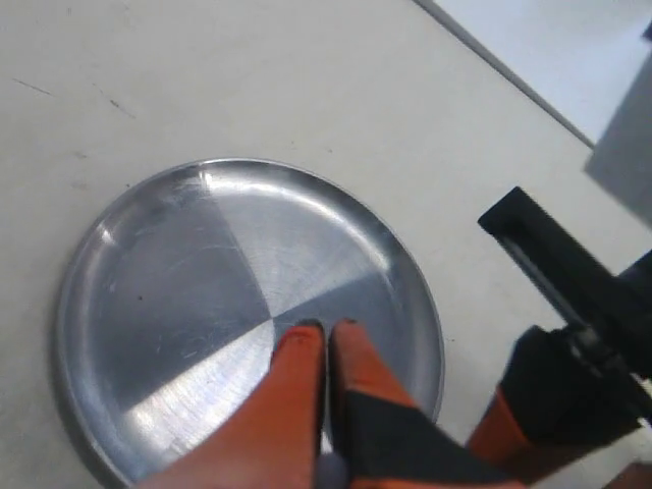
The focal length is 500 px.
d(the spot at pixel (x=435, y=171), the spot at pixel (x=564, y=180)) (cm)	18.6
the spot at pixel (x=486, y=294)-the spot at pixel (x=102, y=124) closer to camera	spot at pixel (x=102, y=124)
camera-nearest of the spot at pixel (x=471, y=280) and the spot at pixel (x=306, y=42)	spot at pixel (x=471, y=280)
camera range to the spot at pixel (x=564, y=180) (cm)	59.0
